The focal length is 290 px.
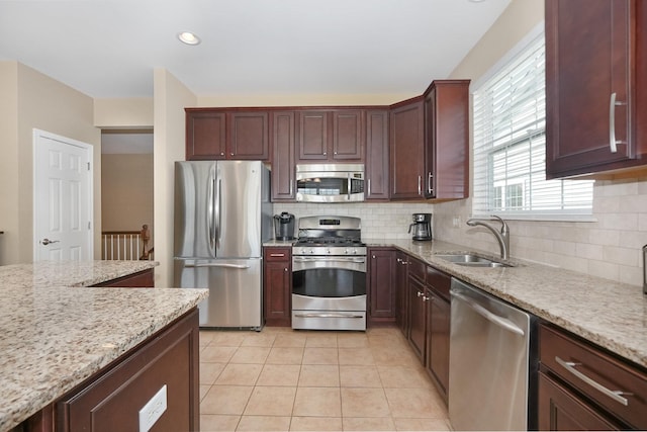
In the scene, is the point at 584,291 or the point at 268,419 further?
the point at 268,419

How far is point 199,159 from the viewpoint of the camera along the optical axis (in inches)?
133

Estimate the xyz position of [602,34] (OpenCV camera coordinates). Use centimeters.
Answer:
(99, -64, 102)

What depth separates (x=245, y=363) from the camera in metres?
2.39

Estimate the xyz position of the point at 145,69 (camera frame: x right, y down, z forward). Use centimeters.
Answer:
(-183, -150, 294)

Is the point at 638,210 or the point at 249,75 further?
the point at 249,75

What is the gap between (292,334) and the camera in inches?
116

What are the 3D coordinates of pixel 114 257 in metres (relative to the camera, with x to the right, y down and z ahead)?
(-3.96, 0.79, 5.45)

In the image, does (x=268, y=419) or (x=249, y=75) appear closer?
(x=268, y=419)

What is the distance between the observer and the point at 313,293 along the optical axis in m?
2.99

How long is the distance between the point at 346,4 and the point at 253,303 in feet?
8.95

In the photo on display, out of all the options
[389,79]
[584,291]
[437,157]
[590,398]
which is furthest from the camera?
[389,79]

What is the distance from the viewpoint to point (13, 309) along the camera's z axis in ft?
3.02

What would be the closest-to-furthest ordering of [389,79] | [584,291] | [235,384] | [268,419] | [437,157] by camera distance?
[584,291], [268,419], [235,384], [437,157], [389,79]

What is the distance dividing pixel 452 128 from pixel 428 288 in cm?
150

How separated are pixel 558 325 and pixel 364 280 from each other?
7.16ft

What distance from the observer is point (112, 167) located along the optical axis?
6.45m

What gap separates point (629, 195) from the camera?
1.25 m

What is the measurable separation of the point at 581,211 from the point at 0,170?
475 centimetres

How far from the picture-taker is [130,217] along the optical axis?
21.2 feet

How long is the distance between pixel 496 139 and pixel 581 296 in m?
1.53

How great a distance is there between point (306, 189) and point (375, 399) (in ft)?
7.06

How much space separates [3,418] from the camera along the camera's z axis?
0.43 meters
